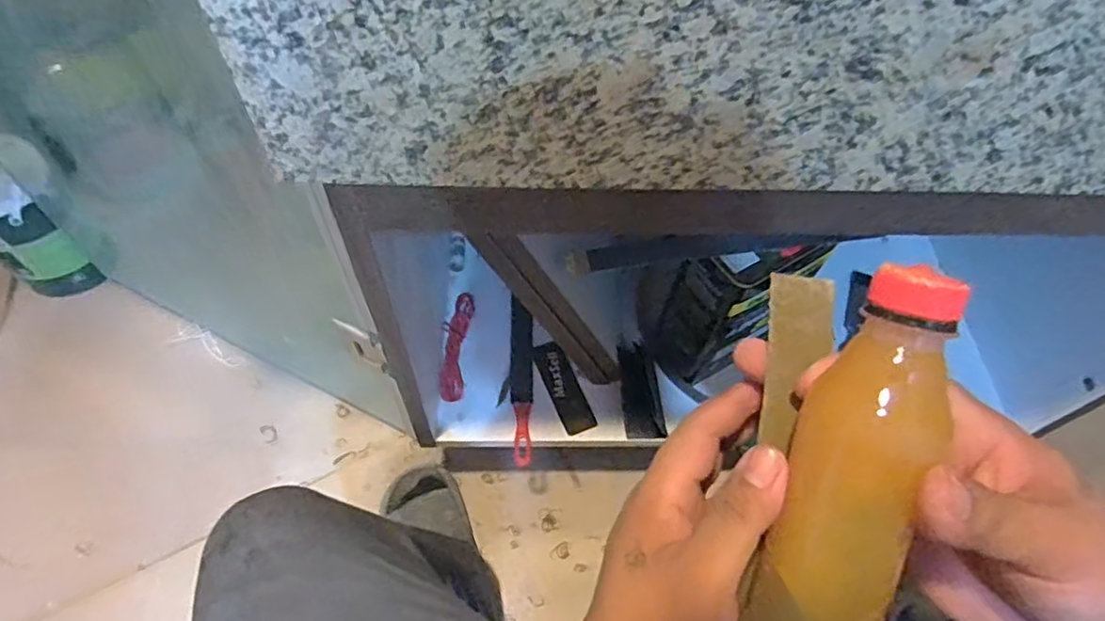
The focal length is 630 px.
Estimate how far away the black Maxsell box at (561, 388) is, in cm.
82.9
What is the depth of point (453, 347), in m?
0.83
